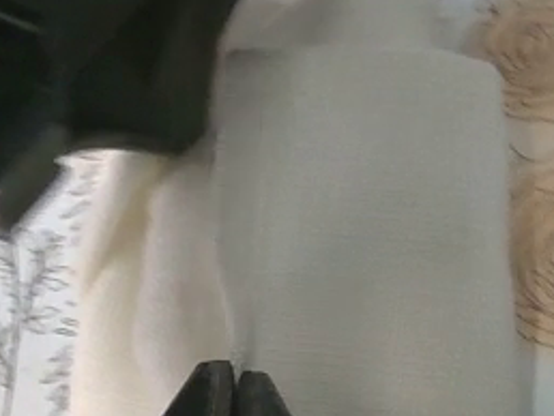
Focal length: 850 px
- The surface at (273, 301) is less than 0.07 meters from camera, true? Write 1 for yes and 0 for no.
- 0
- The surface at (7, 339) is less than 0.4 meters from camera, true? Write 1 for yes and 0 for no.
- 1
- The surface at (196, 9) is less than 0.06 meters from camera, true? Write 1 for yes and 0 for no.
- 0
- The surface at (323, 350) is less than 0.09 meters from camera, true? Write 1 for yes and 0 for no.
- 0
